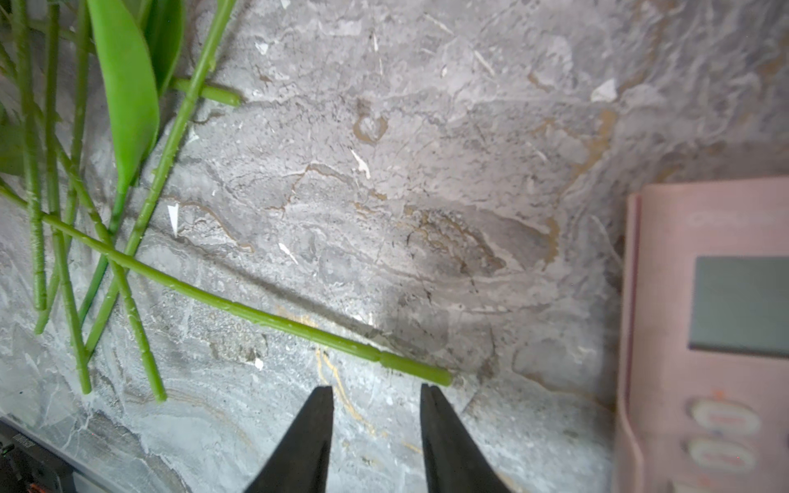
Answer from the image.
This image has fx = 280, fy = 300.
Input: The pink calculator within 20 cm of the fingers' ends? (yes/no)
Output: Yes
